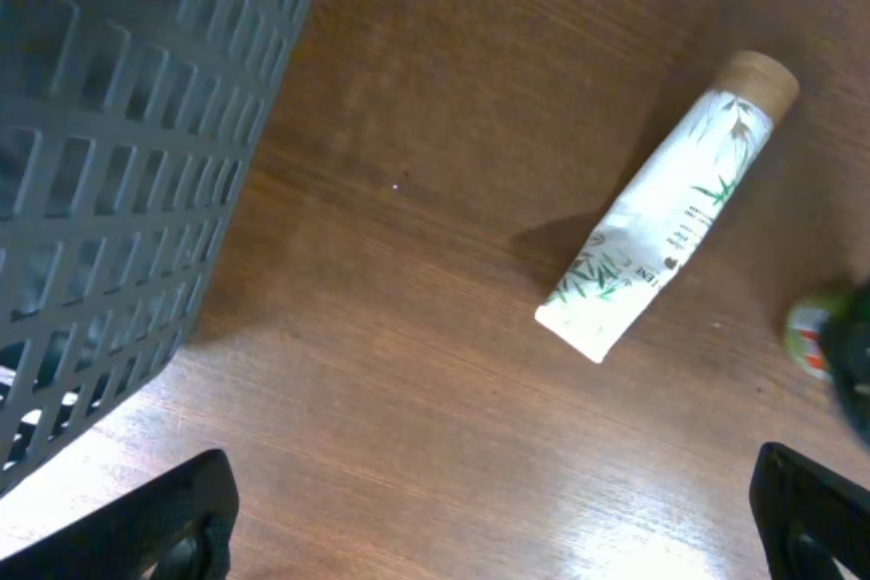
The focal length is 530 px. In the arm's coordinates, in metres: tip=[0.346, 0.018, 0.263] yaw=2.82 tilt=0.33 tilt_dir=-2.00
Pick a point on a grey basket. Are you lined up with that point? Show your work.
Grey basket: pixel (129, 86)
Where the gripper would land: (481, 290)
Gap right in the picture ≈ -0.122 m
Gap up in the picture ≈ 0.092 m
Picture right, in the arm's axes = (cos(yaw), sin(yaw)) = (cos(2.82), sin(2.82)) = (-0.949, 0.316)
Picture up, in the arm's axes = (-sin(yaw), cos(yaw)) = (-0.316, -0.949)
Move = gap right * picture right + gap up * picture up = -0.122 * (-0.949, 0.316) + 0.092 * (-0.316, -0.949) = (0.087, -0.126) m
Goal = tip + move = (0.346, 0.018) + (0.087, -0.126) = (0.433, -0.108) m
Length of the move = sqrt(0.087^2 + (-0.126)^2) = 0.153 m
Lined up (within 0.02 m)? 0.153 >= 0.02, so no
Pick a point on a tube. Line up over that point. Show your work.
Tube: pixel (648, 234)
Where the gripper would land: (481, 290)
Gap right in the picture ≈ 0.107 m
Gap up in the picture ≈ 0.040 m
Picture right, in the arm's axes = (cos(yaw), sin(yaw)) = (cos(2.82), sin(2.82)) = (-0.949, 0.316)
Picture up, in the arm's axes = (-sin(yaw), cos(yaw)) = (-0.316, -0.949)
Move = gap right * picture right + gap up * picture up = 0.107 * (-0.949, 0.316) + 0.040 * (-0.316, -0.949) = (-0.114, -0.004) m
Goal = tip + move = (0.346, 0.018) + (-0.114, -0.004) = (0.232, 0.014) m
Length of the move = sqrt((-0.114)^2 + (-0.004)^2) = 0.114 m
Already lined up (within 0.02 m)? 0.114 >= 0.02, so no
